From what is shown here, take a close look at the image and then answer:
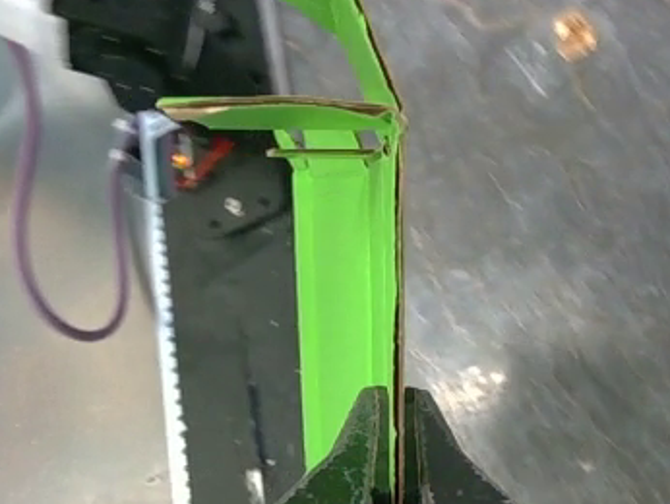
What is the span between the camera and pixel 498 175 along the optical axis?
435mm

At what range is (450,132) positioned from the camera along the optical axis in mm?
461

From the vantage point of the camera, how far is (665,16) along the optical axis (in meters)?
0.41

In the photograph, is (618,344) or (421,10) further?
(421,10)

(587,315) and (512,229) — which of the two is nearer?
(587,315)

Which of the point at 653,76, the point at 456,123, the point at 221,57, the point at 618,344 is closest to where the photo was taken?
the point at 618,344

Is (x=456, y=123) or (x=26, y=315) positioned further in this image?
(x=26, y=315)

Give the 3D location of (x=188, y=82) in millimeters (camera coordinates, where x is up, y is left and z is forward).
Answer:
(102, 87, 478)

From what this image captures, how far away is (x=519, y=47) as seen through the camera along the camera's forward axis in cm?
45.6

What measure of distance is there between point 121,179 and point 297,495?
1.739 feet

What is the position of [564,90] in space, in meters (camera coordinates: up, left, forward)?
(0.092, -0.132, 0.431)

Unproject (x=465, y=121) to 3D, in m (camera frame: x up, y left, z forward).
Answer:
(0.078, -0.079, 0.459)

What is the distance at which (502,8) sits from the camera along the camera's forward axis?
0.47m

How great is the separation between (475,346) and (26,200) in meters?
0.41

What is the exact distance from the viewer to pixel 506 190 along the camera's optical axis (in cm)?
42.9

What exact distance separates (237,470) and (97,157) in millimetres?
287

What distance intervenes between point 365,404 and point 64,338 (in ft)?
1.58

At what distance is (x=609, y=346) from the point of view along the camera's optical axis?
14.63 inches

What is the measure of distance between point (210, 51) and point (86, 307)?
204 mm

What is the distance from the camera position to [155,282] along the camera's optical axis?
53.9cm

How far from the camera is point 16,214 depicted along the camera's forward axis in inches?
25.32

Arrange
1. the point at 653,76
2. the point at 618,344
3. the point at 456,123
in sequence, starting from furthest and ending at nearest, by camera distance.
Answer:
the point at 456,123, the point at 653,76, the point at 618,344

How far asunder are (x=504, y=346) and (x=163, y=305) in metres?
0.24
